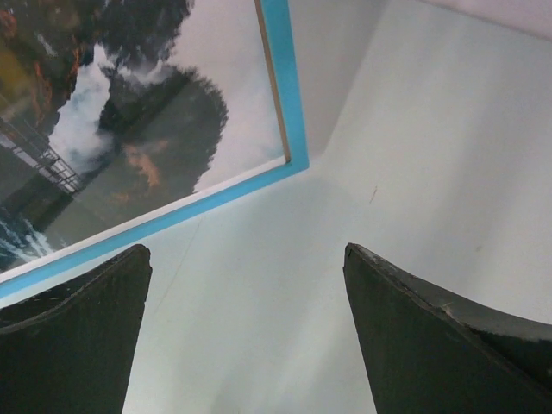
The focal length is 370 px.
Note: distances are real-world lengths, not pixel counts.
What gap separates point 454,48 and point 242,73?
14.50 inches

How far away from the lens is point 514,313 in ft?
1.468

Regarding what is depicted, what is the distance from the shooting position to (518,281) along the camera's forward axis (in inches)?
17.98

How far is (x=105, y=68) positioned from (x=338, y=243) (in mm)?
325

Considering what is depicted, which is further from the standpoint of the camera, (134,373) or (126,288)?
(134,373)

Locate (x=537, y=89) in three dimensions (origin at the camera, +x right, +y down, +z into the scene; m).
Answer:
(0.351, -0.158, 0.523)

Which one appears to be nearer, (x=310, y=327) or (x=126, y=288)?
(x=126, y=288)

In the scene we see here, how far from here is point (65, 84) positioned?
0.267 meters

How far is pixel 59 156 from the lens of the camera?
31.6 cm

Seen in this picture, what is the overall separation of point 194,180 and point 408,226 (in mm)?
270

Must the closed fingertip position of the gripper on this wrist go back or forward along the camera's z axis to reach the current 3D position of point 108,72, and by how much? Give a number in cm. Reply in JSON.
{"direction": "forward", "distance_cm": 12.5}

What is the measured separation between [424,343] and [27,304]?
0.091 metres

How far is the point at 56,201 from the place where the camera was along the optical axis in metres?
0.356

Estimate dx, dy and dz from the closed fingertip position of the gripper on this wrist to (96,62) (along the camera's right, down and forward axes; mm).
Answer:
(-121, -124, 114)

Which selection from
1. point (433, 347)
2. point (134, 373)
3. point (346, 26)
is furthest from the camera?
point (346, 26)

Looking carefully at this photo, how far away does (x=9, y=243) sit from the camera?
1.242 ft

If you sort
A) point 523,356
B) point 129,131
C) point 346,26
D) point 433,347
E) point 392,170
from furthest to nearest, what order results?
point 346,26, point 392,170, point 129,131, point 433,347, point 523,356

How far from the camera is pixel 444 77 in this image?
53.1 cm

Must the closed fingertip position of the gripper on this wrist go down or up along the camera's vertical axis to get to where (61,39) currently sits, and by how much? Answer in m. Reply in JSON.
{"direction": "up", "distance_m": 0.132}

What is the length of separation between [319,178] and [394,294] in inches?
15.73

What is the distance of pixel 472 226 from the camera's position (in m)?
0.475

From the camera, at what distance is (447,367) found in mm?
76

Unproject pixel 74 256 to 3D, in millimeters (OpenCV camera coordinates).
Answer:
(-255, 63, 448)

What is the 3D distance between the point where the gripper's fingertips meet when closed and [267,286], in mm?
320

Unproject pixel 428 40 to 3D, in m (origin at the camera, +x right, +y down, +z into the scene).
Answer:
(0.217, -0.238, 0.547)

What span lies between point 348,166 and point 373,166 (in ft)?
0.110

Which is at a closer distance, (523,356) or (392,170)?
(523,356)
